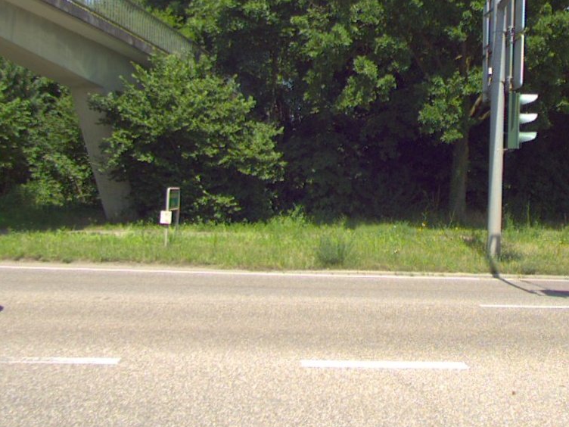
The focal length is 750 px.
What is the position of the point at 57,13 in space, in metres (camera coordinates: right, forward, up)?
(-5.74, 19.29, 4.92)

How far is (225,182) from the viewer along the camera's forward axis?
22579 millimetres

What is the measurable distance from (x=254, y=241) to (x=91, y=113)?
904 centimetres

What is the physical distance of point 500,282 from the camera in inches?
497

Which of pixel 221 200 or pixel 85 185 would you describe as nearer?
pixel 221 200

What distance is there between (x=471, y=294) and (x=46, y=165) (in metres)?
22.6

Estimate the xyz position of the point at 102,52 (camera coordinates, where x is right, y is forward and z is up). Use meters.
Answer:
(-5.31, 22.19, 4.55)

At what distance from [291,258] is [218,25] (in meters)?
9.91

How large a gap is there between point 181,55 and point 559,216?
551 inches

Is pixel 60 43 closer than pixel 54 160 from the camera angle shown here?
Yes

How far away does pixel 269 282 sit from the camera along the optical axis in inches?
474

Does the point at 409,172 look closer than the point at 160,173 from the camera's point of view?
No

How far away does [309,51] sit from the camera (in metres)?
21.4

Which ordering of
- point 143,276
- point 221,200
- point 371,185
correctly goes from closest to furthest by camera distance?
point 143,276 → point 221,200 → point 371,185

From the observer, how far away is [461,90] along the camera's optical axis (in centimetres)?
2139

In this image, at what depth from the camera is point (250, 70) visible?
84.6 feet

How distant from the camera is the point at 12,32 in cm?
1835

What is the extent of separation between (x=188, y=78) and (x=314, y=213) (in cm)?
557

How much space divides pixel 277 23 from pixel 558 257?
11226mm

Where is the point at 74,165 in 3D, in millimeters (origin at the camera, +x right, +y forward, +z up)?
(-7686, 28084, 1727)

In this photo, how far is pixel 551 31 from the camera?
65.8ft

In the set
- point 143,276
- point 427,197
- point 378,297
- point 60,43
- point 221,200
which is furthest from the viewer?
point 427,197

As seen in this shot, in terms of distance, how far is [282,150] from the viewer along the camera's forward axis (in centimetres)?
2420
